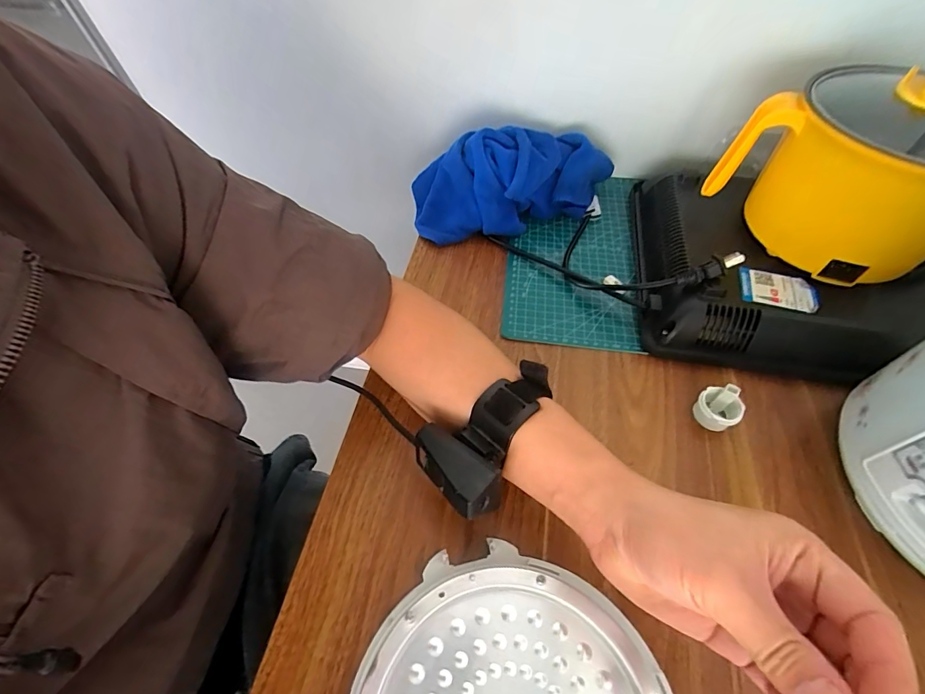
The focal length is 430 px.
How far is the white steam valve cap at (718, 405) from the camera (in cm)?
37.5
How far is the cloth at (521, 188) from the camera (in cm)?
50.7
